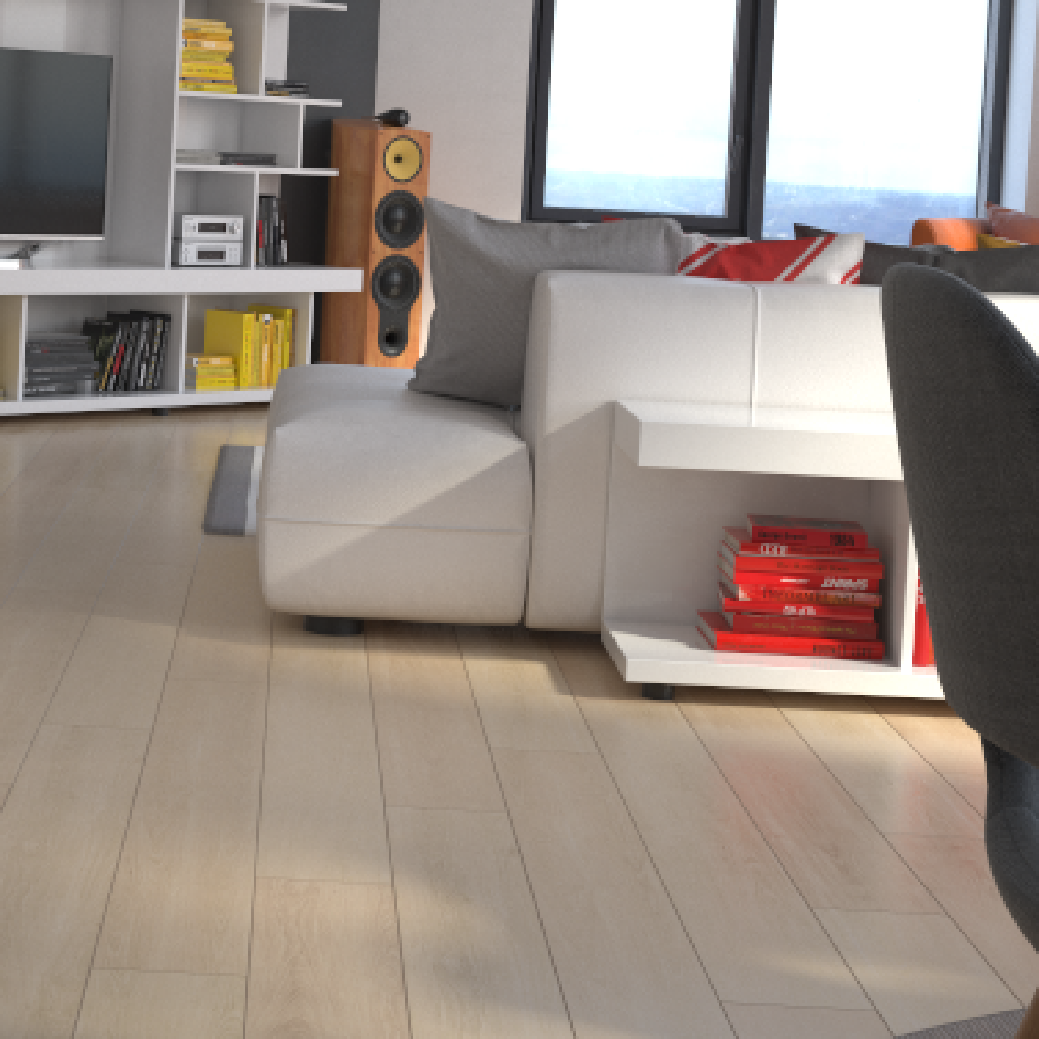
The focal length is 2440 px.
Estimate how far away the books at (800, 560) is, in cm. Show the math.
Endpoints: (719, 557), (883, 568)
Real size: about 30.2 cm
Size in the image = sqrt((883 - 719)^2 + (568 - 557)^2) = 164 px
Distance from the camera = focal length * real size / size in the image = 2440 * 30.2 / 164 = 449.3 cm
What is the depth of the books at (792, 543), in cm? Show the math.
Endpoints: (724, 544), (878, 551)
Real size: about 28.2 cm
Size in the image = sqrt((878 - 724)^2 + (551 - 544)^2) = 154 px
Distance from the camera = focal length * real size / size in the image = 2440 * 28.2 / 154 = 446.8 cm
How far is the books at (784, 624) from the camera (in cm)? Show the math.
Endpoints: (713, 622), (879, 626)
Real size: about 30.6 cm
Size in the image = sqrt((879 - 713)^2 + (626 - 622)^2) = 166 px
Distance from the camera = focal length * real size / size in the image = 2440 * 30.6 / 166 = 449.8 cm
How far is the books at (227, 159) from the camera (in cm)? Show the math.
Endpoints: (175, 155), (277, 159)
Real size: about 36.2 cm
Size in the image = sqrt((277 - 175)^2 + (159 - 155)^2) = 102 px
Distance from the camera = focal length * real size / size in the image = 2440 * 36.2 / 102 = 866.0 cm
